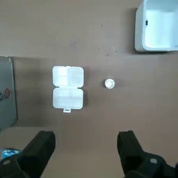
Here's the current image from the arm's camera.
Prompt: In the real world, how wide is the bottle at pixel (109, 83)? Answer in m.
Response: 0.034 meters.

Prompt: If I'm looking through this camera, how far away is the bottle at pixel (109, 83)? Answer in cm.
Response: 50.6 centimeters.

